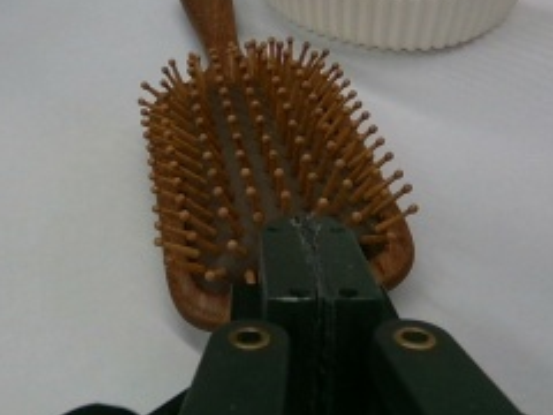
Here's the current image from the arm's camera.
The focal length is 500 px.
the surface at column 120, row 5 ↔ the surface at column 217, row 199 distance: 206 mm.
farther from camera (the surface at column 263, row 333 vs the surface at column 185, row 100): The surface at column 185, row 100.
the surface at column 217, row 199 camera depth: 166 mm.
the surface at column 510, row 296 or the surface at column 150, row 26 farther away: The surface at column 150, row 26.
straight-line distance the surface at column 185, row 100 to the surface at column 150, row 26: 116 mm.
